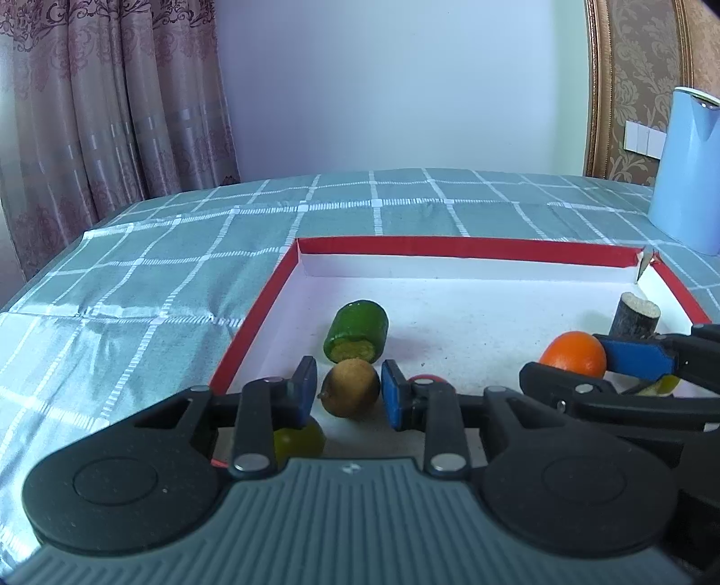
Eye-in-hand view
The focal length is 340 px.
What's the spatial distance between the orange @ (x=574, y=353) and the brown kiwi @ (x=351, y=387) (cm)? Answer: 10.4
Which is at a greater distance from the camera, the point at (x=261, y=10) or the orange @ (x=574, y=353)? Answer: point at (x=261, y=10)
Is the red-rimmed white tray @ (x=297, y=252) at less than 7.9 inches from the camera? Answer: no
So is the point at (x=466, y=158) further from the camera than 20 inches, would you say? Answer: yes
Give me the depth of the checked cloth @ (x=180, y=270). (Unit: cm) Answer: 30.5
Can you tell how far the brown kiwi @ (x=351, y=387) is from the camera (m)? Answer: 0.138
